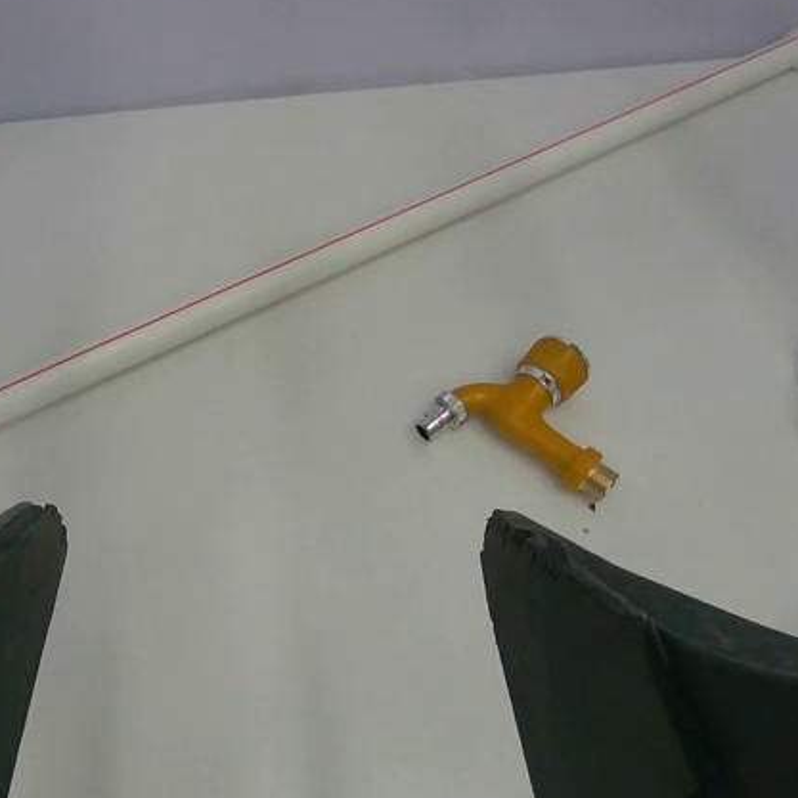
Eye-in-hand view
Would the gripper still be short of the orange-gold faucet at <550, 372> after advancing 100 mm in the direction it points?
Yep.
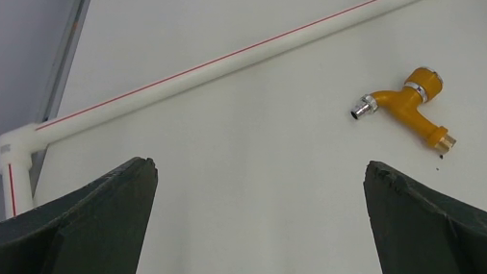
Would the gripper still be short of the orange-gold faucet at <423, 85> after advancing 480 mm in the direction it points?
Nope.
